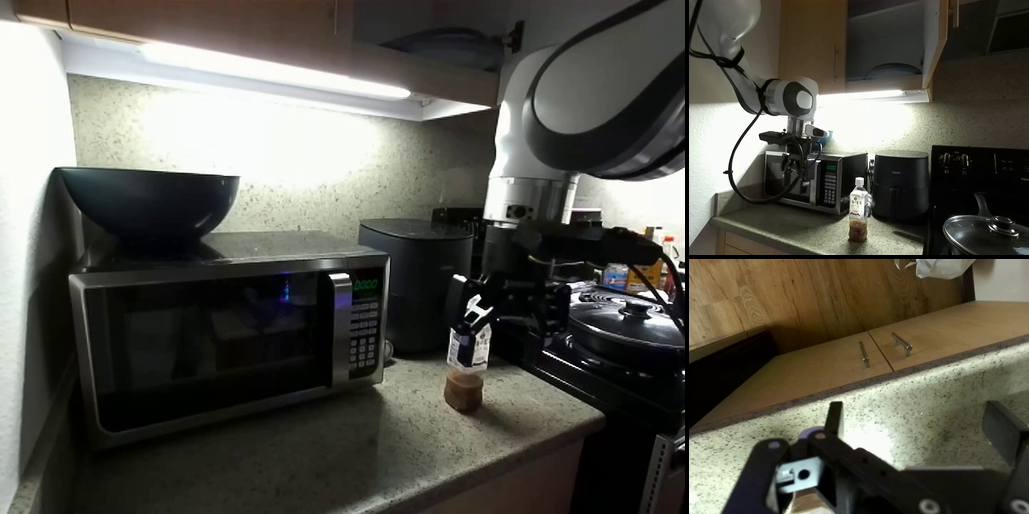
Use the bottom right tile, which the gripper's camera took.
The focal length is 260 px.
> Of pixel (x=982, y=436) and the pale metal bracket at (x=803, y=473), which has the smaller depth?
pale metal bracket at (x=803, y=473)
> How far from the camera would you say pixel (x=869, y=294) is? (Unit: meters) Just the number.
1.090
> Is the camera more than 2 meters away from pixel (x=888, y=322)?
no
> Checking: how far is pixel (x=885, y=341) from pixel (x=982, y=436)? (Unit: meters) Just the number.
0.452
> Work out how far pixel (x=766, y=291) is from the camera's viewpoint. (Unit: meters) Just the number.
1.066
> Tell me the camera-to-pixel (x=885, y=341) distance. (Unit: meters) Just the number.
0.777
